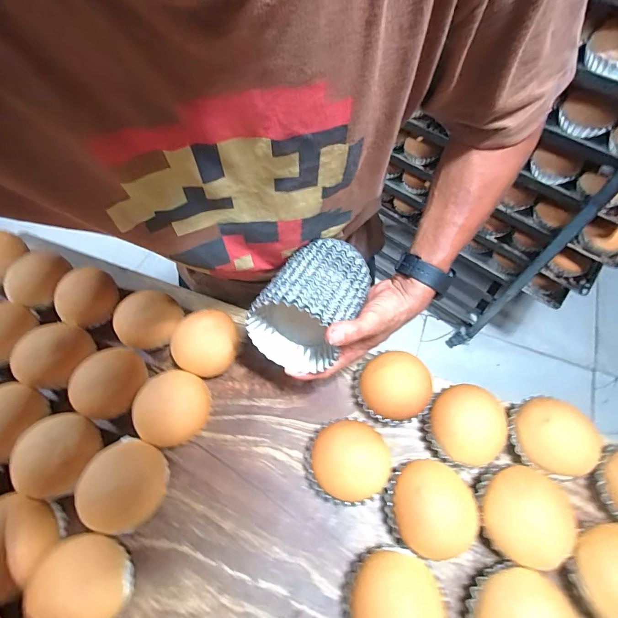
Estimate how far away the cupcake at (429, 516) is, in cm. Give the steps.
Opposite edges: (435, 460), (435, 560)
True span: about 11.6 cm
Span in the image = 560 - 460 = 100 px
Focal length: about 350 px
Depth = focal length * true span / span in the image = 350 * 11.6 / 100 = 40.6 cm
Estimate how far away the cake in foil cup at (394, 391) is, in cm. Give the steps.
Opposite edges: (355, 387), (433, 387)
True span: about 10.3 cm
Span in the image = 433 - 355 = 78 px
Depth = focal length * true span / span in the image = 350 * 10.3 / 78 = 46.2 cm
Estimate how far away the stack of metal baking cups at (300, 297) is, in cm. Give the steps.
Opposite edges: (352, 245), (274, 363)
True span: about 16.2 cm
Span in the image = sqrt((352 - 274)^2 + (363 - 245)^2) = 141 px
Depth = focal length * true span / span in the image = 350 * 16.2 / 141 = 40.2 cm
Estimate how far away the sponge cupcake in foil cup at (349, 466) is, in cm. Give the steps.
Opposite edges: (349, 419), (349, 504)
True span: about 10.3 cm
Span in the image = 504 - 419 = 85 px
Depth = focal length * true span / span in the image = 350 * 10.3 / 85 = 42.4 cm
